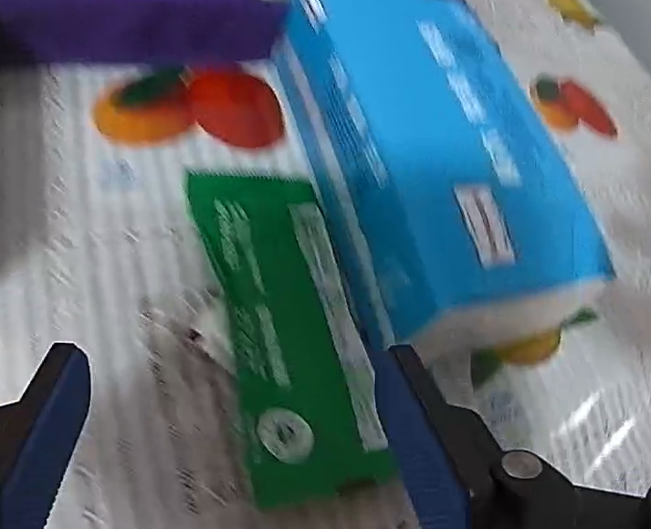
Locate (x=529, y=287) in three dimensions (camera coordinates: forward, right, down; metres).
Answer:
(0.166, 0.063, 0.008)

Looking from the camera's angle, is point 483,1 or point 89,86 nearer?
point 89,86

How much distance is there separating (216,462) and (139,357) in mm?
42

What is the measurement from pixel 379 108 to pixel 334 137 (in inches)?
1.07

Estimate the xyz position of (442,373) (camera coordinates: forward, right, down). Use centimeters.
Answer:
(20.6, 4.5, 4.1)

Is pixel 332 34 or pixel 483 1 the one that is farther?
pixel 483 1

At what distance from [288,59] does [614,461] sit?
0.760 ft

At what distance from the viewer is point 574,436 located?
212 mm

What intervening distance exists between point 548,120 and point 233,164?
204 mm

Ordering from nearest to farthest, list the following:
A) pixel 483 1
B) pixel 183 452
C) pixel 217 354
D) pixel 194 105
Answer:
pixel 183 452 → pixel 217 354 → pixel 194 105 → pixel 483 1

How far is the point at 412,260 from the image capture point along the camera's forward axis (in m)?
0.165

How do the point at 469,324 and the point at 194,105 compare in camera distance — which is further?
the point at 194,105

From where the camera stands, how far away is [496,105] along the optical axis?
20.1 cm

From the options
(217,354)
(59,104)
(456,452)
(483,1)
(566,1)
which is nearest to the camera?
(456,452)

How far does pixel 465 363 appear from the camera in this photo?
211mm

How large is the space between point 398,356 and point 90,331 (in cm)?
10.7

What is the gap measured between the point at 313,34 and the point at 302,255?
0.088 m

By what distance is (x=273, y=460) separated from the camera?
0.513 feet

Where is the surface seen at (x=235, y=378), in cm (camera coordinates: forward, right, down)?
(16.8, -2.7, 3.5)

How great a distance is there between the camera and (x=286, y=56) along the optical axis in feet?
0.787

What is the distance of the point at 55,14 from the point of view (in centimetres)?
19.2

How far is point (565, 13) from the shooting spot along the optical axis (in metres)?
0.424

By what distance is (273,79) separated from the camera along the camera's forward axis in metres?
0.254
